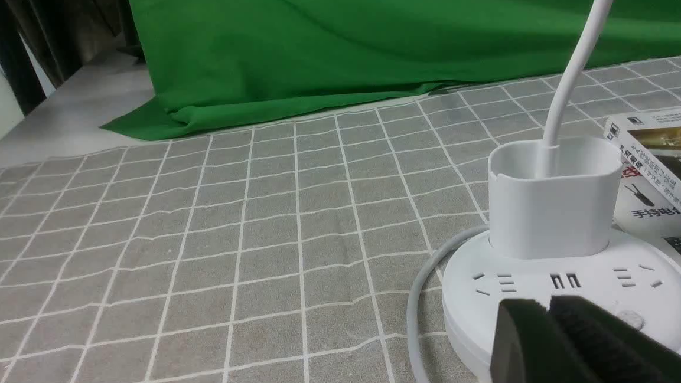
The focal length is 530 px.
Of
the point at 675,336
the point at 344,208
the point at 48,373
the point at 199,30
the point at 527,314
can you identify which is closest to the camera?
the point at 527,314

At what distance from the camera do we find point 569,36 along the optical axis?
0.668 m

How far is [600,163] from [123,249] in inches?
15.01

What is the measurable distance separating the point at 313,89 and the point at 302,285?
0.381m

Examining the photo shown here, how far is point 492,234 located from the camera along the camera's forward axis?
0.331 metres

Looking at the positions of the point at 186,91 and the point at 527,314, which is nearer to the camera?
the point at 527,314

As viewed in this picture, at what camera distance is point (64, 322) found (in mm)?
394

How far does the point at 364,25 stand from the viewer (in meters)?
0.664

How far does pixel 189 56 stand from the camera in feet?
2.246

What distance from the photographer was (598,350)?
0.311 ft

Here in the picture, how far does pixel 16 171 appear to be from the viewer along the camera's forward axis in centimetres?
65.3

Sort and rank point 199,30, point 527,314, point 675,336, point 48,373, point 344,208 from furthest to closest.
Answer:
point 199,30, point 344,208, point 48,373, point 675,336, point 527,314

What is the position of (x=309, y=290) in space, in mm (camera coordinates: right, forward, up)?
(-23, 384, -72)

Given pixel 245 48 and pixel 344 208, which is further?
pixel 245 48

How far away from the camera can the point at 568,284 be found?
0.968ft

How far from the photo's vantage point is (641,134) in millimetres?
435

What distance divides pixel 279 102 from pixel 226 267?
12.89 inches

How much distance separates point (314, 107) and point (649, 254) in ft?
1.535

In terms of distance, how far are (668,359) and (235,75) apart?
66.1 cm

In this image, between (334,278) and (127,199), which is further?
(127,199)

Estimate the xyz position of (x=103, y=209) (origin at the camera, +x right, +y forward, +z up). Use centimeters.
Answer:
(-23.8, 53.7, -1.8)

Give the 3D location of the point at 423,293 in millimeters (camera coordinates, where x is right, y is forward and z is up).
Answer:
(56, 359, -69)

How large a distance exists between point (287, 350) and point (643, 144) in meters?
0.316
